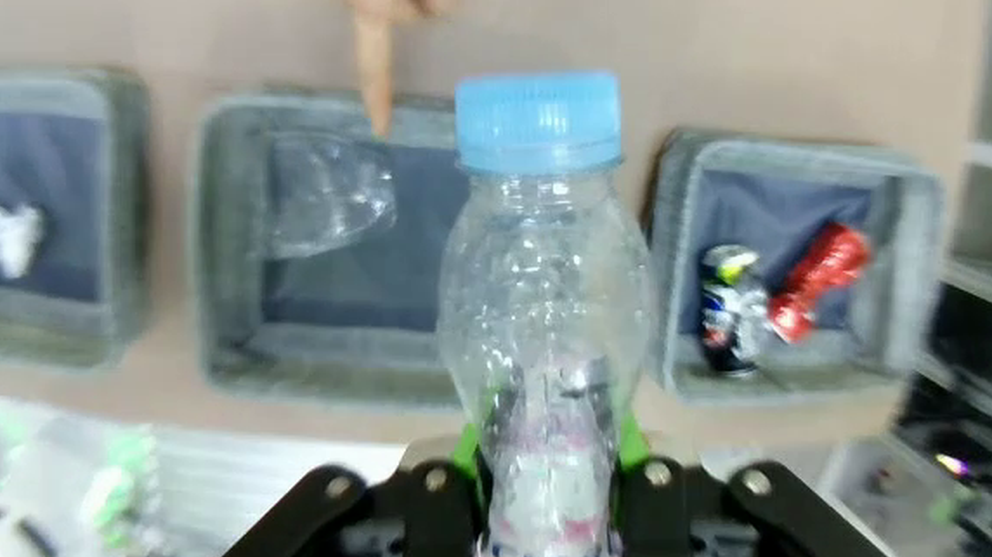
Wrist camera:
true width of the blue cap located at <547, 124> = 0.7 in.
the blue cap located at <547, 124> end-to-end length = 1.1 in.
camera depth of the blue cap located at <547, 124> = 4.0 in.
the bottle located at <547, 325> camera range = 4.0 in.
